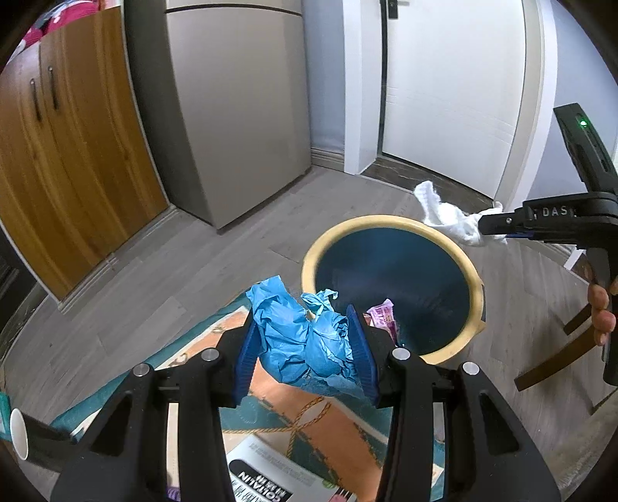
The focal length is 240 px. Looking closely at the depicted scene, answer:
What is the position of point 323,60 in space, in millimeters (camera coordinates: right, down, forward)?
(73, -804, 754)

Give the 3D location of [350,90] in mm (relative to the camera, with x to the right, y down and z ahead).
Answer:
(182, -667, 798)

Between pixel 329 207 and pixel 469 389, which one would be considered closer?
pixel 469 389

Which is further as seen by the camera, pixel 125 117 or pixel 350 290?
pixel 125 117

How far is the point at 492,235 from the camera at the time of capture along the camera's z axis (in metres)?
0.178

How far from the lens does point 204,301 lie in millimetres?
608

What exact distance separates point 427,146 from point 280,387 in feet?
4.145

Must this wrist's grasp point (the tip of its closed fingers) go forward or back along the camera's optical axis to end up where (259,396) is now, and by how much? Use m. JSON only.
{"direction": "forward", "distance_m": 0.097}

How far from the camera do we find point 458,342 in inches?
8.62

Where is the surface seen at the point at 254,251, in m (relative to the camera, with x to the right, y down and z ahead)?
(-0.160, -0.006, 0.737)

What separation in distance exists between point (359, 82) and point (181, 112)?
2.247 ft

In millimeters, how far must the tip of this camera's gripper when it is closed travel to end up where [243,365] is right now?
60

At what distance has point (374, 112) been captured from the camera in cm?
97.6

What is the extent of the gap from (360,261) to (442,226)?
0.814 ft

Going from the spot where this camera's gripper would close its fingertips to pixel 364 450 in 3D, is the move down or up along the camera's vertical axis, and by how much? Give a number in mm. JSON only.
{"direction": "down", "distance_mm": 165}

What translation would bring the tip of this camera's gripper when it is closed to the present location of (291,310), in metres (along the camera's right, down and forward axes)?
(-0.008, -0.004, -0.005)

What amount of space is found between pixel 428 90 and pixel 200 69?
3.329 ft

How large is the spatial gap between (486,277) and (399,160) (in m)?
0.861

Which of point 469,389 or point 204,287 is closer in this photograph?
point 469,389

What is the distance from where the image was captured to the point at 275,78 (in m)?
0.666

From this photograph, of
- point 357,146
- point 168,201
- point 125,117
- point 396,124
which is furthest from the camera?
point 396,124

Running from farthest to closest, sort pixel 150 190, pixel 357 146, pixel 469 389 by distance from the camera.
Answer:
1. pixel 357 146
2. pixel 150 190
3. pixel 469 389

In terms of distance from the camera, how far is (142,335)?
523 millimetres

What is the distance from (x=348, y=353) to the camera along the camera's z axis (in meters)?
0.104

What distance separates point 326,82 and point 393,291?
2.910ft

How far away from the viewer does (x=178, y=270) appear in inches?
27.39

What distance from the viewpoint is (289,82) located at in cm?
72.2
